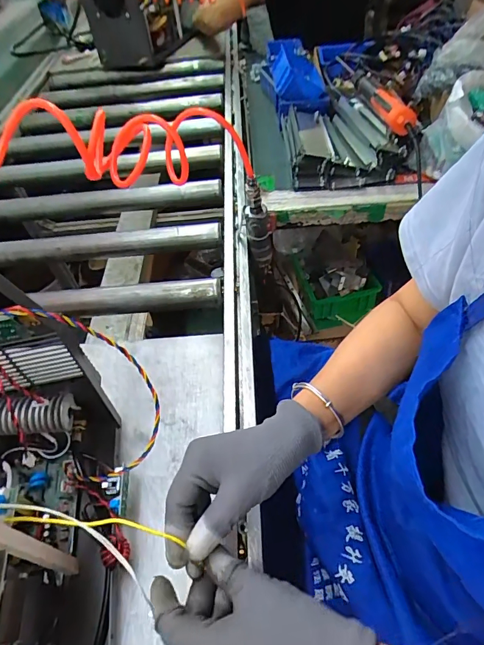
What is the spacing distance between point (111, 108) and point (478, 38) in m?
0.95

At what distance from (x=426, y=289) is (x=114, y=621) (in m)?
0.42

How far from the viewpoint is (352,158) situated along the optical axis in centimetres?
73.0

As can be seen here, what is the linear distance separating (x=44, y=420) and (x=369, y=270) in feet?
2.73

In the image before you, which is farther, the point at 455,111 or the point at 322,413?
the point at 455,111

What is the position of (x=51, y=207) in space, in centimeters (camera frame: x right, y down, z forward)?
(-42.6, -25.7, 90.6)

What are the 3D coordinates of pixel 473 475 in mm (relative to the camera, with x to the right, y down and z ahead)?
(176, 116, 307)

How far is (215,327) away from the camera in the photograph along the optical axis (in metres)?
0.99

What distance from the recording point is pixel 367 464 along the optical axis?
19.68 inches

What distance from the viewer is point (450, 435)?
34.3cm

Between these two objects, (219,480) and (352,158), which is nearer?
(219,480)

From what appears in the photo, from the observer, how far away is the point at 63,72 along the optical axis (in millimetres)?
1475

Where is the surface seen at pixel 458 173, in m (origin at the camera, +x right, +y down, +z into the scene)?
(0.174, -0.120, 0.325)

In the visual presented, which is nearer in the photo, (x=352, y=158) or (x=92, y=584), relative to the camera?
(x=92, y=584)

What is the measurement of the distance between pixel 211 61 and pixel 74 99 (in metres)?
0.49

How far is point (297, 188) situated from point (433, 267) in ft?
1.42

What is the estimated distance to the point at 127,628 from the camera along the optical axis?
37.1 centimetres

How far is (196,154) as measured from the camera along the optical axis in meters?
0.97

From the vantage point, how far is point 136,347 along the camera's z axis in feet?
1.91

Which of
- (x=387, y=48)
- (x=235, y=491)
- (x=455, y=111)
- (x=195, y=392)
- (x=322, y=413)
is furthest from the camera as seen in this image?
(x=387, y=48)

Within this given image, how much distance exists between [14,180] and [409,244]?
1.02 metres

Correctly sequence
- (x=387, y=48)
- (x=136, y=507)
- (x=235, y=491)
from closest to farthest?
(x=235, y=491)
(x=136, y=507)
(x=387, y=48)

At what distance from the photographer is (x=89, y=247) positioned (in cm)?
78.4
